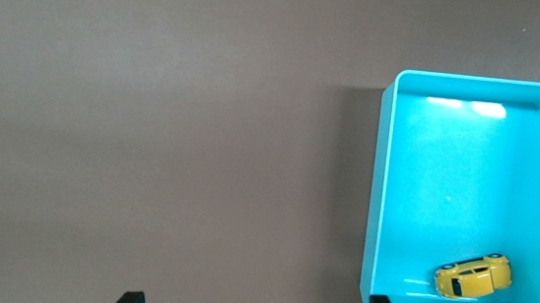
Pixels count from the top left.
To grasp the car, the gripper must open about 4.9 cm.
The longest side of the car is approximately 10.6 cm.
